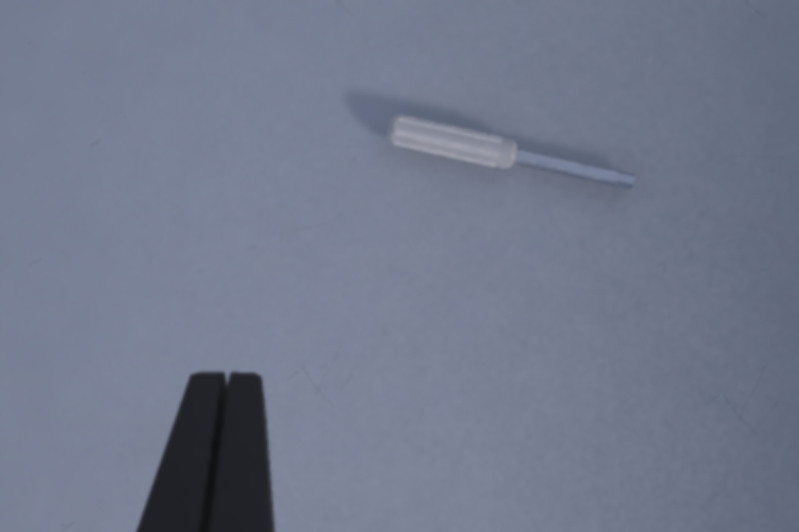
Tell me the sideways offset of the screwdriver at column 491, row 151 relative to the end effector. Answer: About 110 mm to the right.
Quick one: fingertip distance to point column 99, row 105? Answer: The fingertips are 372 mm from point column 99, row 105.
How far does the hand need to go straight ahead to be even with the screwdriver at column 491, row 151? Answer: Close to 247 mm.
I want to know the distance between the gripper fingertips and point column 432, row 522. Answer: It measures 322 mm.
Please estimate how far point column 593, row 145 lies ahead of the gripper tips along its pointing axis. Answer: 260 mm more.
